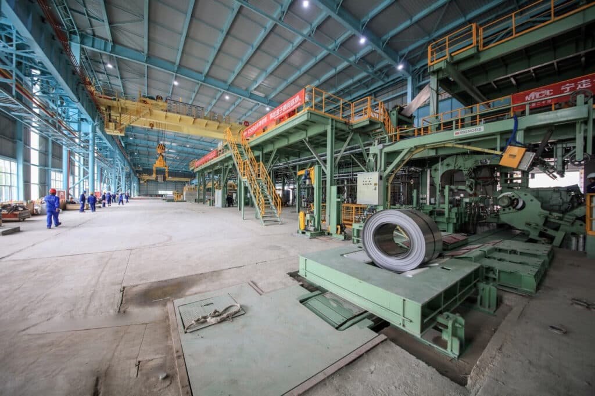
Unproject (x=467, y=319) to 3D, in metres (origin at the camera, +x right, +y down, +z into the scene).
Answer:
(2.21, 1.59, 2.81)

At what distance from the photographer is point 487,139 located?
7.71 metres

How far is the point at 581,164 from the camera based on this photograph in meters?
9.55

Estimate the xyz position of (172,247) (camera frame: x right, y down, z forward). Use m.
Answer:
(-3.55, 1.40, 6.13)

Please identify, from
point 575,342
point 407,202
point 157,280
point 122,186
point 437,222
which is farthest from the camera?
point 122,186

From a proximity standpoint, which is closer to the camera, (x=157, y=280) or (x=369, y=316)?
(x=369, y=316)

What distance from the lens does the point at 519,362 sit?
1992 mm

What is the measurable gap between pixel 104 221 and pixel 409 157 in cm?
1438

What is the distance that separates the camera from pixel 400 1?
1064 cm

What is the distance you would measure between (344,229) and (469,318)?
5.55 metres

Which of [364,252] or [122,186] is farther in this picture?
[122,186]

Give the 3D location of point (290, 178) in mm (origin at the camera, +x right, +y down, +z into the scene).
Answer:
(-880, -2564, 28391)

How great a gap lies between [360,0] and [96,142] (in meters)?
25.7

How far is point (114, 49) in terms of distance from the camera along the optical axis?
43.3ft

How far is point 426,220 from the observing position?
3.39m

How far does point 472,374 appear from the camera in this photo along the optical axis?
6.05 ft

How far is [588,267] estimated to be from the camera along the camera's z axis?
15.6ft

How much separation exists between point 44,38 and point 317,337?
1412 cm

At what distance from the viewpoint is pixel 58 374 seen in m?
1.78

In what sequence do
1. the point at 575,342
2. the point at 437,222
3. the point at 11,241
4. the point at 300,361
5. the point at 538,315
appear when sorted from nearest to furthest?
the point at 300,361
the point at 575,342
the point at 538,315
the point at 11,241
the point at 437,222

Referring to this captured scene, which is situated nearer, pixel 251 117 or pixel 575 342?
pixel 575 342

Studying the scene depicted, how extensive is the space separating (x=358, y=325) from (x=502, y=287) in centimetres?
315

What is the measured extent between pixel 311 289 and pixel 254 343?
1568mm
